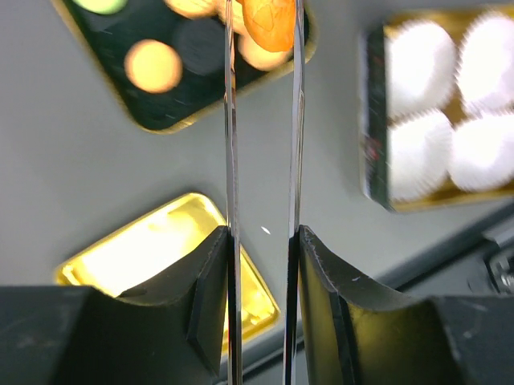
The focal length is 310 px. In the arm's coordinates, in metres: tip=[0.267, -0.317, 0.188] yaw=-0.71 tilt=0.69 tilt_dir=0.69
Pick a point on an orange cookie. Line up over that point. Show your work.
Orange cookie: at (270, 19)
Spot straight below the gripper: (240, 180)
Gap right in the image ≈ 0.014 m
Gap up in the image ≈ 0.113 m
Image right, in the arm's axes = (cos(yaw), sin(yaw)) = (cos(-0.71), sin(-0.71)) = (0.758, -0.652)
Image up, in the arm's axes = (-sin(yaw), cos(yaw)) = (0.652, 0.758)
Move = gap right × image right + gap up × image up = 0.014 × (0.758, -0.652) + 0.113 × (0.652, 0.758) = (0.084, 0.077) m
New position = tip + move = (0.267, -0.317) + (0.084, 0.077) = (0.351, -0.240) m
Length of the move = √(0.084² + 0.077²) = 0.114 m
Lined up before the move (within 0.02 m)? 0.114 ≥ 0.02, so no
